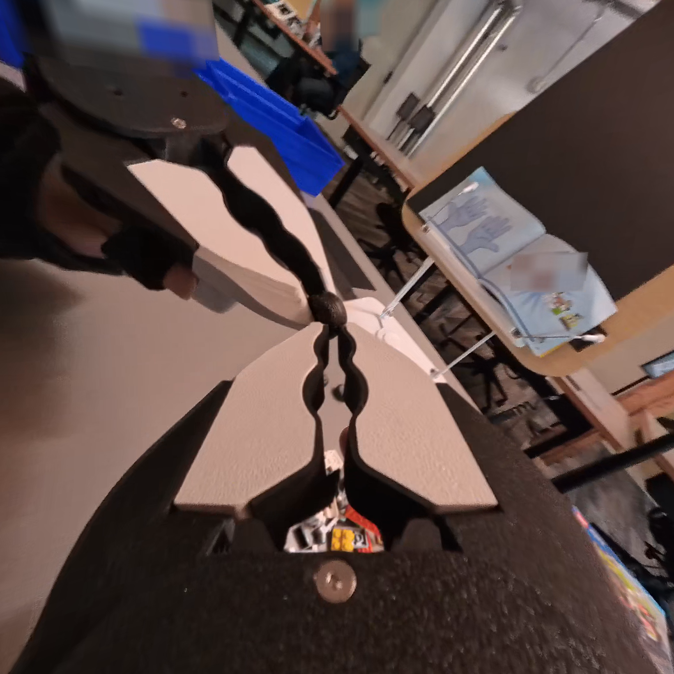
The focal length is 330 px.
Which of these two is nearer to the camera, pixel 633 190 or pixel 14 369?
pixel 14 369

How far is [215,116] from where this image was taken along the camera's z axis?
0.525ft

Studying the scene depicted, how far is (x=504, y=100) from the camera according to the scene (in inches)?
171.32

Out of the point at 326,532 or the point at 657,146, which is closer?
the point at 326,532

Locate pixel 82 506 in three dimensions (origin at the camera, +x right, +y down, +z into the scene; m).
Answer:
(-0.151, 0.102, 0.193)

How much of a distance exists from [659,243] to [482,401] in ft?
7.417

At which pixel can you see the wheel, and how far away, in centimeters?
(327,307), 14.1 centimeters

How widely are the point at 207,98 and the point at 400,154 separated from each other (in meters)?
2.738

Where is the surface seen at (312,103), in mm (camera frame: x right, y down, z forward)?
(-249, -2417, 3543)

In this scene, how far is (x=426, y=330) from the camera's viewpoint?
2.675m

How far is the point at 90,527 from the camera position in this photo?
0.059 m

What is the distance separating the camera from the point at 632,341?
12.131 ft

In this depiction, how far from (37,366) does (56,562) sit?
12.7 cm

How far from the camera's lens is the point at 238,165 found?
6.16 inches

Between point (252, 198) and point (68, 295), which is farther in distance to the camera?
point (68, 295)

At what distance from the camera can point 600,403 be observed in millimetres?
1569

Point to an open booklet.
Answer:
[518,262]

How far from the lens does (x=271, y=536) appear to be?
7.0cm

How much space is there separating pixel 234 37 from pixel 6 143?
169.08 inches
